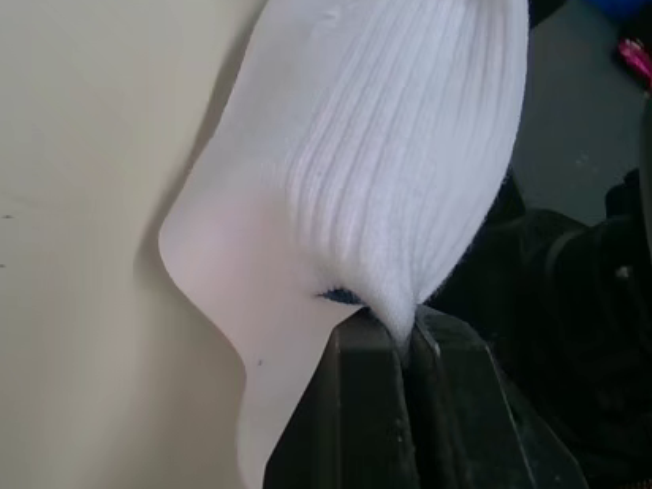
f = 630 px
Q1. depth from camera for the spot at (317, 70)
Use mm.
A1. approximately 113 mm

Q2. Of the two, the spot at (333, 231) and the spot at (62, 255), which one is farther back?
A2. the spot at (62, 255)

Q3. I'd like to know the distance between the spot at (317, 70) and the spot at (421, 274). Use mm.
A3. approximately 44 mm

